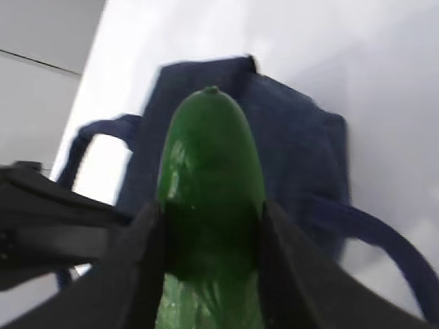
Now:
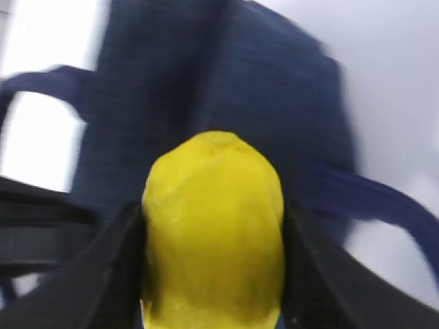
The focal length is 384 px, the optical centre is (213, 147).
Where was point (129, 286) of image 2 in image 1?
on the gripper
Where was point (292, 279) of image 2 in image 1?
on the gripper
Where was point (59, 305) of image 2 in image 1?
on the gripper
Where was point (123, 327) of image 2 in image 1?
on the gripper
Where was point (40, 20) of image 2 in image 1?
[101, 68]
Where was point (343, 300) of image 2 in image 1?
on the gripper
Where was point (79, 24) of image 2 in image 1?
[134, 72]
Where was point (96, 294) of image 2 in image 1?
on the gripper
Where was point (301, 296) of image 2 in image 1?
on the gripper
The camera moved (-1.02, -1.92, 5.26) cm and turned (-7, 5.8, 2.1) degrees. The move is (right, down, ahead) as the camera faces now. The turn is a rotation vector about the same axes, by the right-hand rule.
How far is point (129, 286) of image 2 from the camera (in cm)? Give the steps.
In image 1: it moves with the camera, so can't triangulate
Depth by eye ≈ 9.2 cm
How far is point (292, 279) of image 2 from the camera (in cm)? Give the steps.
In image 1: it moves with the camera, so can't triangulate
Depth by eye ≈ 9.6 cm
